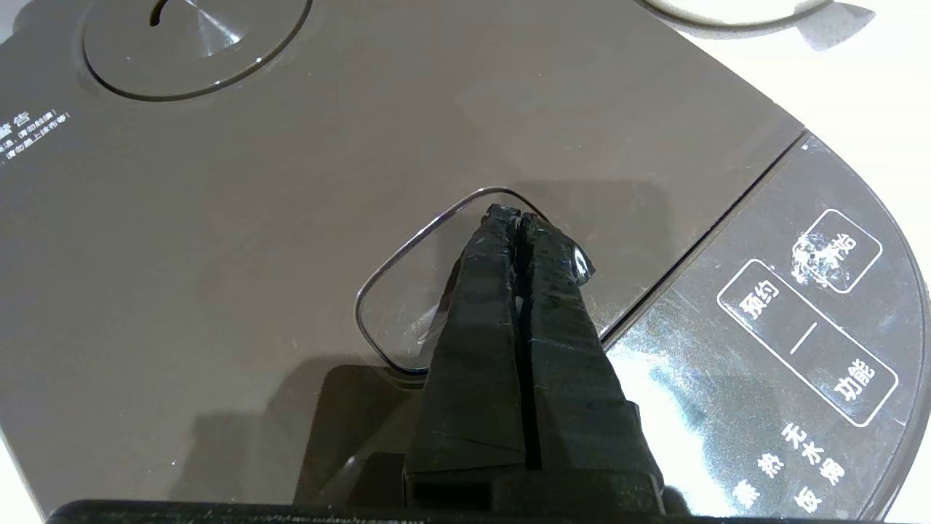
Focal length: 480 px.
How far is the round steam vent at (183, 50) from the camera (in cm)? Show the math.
Physical size ~ 7.1 cm
Opposite edges: (83, 50), (280, 50)
Size in pixels = 280 - 83 = 197 px
Distance from the camera = focal length * physical size / size in pixels = 480 * 7.1 / 197 = 17.3 cm
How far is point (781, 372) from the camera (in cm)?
12.1
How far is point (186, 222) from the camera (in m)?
0.150
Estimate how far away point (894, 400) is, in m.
0.120
